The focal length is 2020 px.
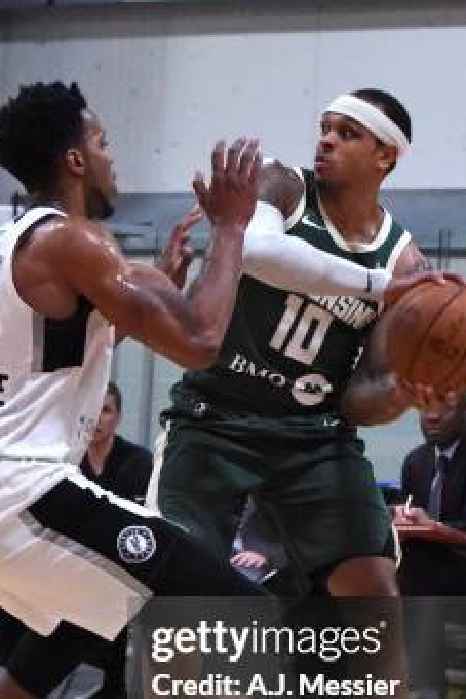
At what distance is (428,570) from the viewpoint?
28.7 ft

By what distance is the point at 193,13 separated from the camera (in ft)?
44.6

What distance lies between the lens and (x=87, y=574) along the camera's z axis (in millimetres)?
4409

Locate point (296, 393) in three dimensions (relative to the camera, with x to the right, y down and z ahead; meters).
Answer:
(0.16, 0.11, 5.22)

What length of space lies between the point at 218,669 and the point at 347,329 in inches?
41.8

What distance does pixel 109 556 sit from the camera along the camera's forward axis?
4.40m

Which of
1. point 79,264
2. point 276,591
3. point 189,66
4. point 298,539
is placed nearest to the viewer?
point 79,264

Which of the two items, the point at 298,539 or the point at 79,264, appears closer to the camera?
the point at 79,264

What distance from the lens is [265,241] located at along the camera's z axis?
496 centimetres

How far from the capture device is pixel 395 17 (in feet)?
42.4

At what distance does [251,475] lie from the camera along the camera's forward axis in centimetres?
517

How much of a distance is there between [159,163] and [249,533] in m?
4.72

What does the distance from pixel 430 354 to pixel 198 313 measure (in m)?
0.83

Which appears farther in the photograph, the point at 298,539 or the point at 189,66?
the point at 189,66

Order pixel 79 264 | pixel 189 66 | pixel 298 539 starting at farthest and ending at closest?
pixel 189 66 > pixel 298 539 > pixel 79 264

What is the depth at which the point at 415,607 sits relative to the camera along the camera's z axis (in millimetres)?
8865

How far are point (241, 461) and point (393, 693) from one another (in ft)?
2.32

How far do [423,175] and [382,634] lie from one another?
7.83 m

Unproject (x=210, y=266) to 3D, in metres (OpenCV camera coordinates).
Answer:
(-0.05, -0.18, 4.43)

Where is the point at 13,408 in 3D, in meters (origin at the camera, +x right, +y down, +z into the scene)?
(-0.49, 0.13, 4.52)

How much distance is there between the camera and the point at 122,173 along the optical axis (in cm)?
1372

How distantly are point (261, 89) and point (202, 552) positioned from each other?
9131 mm
